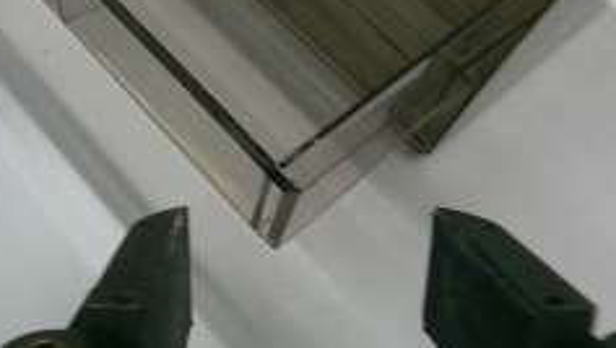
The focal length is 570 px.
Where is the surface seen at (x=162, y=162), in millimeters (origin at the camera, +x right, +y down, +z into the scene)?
(-43, -3, 163)

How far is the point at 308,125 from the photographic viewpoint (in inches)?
7.16

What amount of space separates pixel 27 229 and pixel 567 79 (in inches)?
7.70

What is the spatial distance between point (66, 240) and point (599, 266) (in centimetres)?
16.0

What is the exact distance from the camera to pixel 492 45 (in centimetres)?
15.0

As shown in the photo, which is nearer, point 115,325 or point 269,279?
point 115,325

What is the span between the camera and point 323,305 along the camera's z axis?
6.03 inches

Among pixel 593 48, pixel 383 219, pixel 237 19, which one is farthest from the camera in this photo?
pixel 593 48

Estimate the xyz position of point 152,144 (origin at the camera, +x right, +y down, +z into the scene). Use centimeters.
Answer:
(-4.6, -0.9, 16.5)

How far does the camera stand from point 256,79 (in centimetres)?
18.6

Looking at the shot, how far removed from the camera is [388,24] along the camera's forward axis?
8.05 inches

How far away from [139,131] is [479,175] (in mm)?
109

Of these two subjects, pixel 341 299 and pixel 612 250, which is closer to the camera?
pixel 341 299

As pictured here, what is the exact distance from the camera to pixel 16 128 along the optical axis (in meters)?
0.156

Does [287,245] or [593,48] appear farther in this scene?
[593,48]

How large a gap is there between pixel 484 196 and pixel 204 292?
96 millimetres

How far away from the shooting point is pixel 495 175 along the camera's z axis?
0.628 ft

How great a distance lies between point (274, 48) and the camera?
19.5 cm

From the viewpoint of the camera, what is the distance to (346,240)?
16.5cm

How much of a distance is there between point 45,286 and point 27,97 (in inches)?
2.35

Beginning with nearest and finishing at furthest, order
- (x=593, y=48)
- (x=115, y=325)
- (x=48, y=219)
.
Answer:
(x=115, y=325)
(x=48, y=219)
(x=593, y=48)

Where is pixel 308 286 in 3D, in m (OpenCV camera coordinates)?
(0.000, 0.031, 0.155)

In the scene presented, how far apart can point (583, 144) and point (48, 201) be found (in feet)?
0.586
